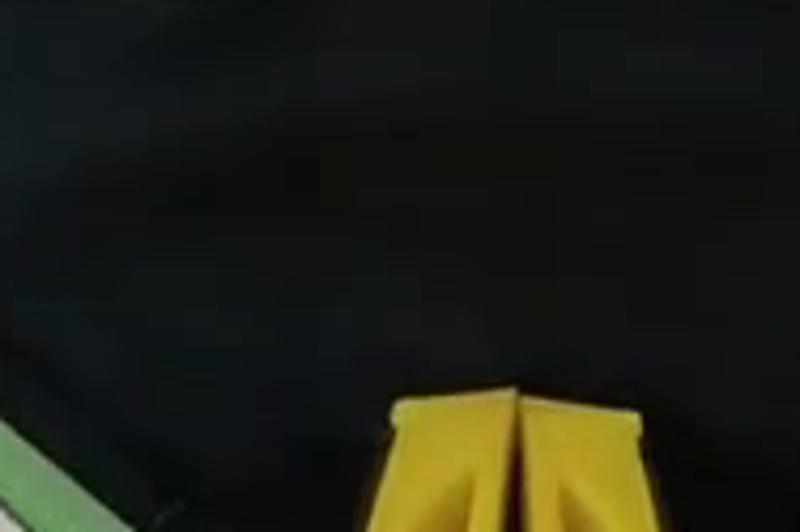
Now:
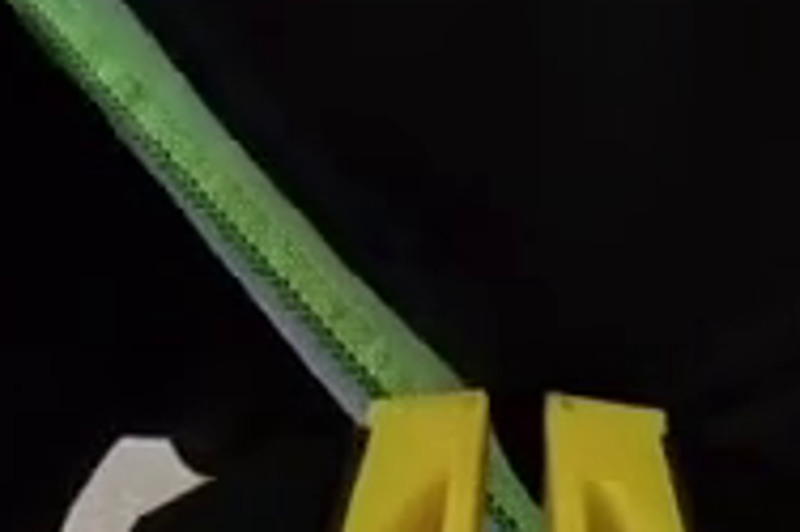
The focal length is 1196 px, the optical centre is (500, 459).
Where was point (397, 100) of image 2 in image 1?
out of view
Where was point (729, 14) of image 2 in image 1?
out of view
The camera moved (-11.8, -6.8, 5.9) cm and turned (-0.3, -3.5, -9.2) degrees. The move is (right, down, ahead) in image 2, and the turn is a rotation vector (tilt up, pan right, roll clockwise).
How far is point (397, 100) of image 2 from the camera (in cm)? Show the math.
Same point in image 1: out of view, so can't triangulate
Estimated depth ≈ 18.7 cm
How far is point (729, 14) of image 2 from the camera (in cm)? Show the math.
Same point in image 1: out of view, so can't triangulate
Estimated depth ≈ 17.2 cm
